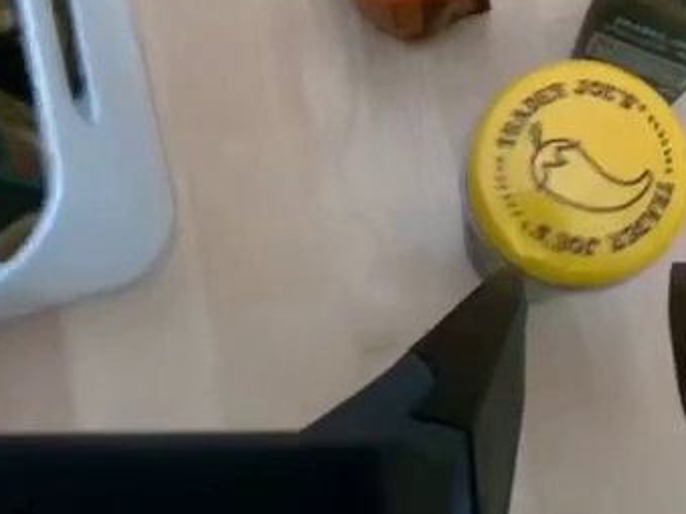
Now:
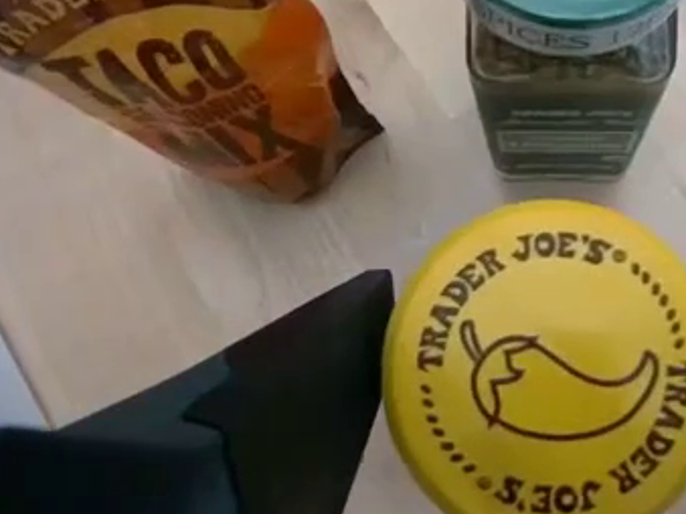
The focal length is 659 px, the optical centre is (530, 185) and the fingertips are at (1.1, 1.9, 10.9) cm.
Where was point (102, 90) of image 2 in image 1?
out of view
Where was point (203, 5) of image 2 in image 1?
out of view
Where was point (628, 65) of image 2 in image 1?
out of view
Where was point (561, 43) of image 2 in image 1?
out of view
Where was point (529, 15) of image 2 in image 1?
out of view
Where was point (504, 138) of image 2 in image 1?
[597, 41]
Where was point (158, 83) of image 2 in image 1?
out of view
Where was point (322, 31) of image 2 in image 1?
out of view
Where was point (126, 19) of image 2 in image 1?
out of view
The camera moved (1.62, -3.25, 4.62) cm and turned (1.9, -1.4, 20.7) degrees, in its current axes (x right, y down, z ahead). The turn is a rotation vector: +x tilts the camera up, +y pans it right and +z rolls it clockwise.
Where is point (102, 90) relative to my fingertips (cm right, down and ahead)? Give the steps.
Match in image 1: out of view, so can't triangulate
Depth by eye ≈ 13.4 cm
Right of the camera = (x - centre x) * depth / focal length = (102 - 530) * 13.4 / 659 = -8.7 cm
Down from the camera = (y - centre y) * depth / focal length = (90 - 185) * 13.4 / 659 = -1.9 cm
From the fingertips = (right, down, depth) - fingertips = (-8.7, -1.9, 13.4) - (1.1, 1.9, 10.9) = (-9.8, -3.8, 2.5) cm
Between the fingers? no
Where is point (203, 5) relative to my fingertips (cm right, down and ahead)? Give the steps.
Match in image 1: out of view, so can't triangulate
Depth by eye ≈ 12.1 cm
Right of the camera = (x - centre x) * depth / focal length = (203 - 530) * 12.1 / 659 = -6.0 cm
Down from the camera = (y - centre y) * depth / focal length = (5 - 185) * 12.1 / 659 = -3.3 cm
From the fingertips = (right, down, depth) - fingertips = (-6.0, -3.3, 12.1) - (1.1, 1.9, 10.9) = (-7.1, -5.2, 1.2) cm
Between the fingers? no
